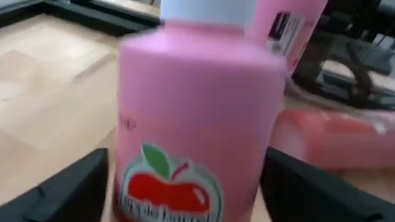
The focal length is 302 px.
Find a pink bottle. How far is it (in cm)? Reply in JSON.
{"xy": [190, 124], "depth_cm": 7.6}
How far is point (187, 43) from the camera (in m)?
0.08
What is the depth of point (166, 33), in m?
0.08
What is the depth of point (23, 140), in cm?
22.8
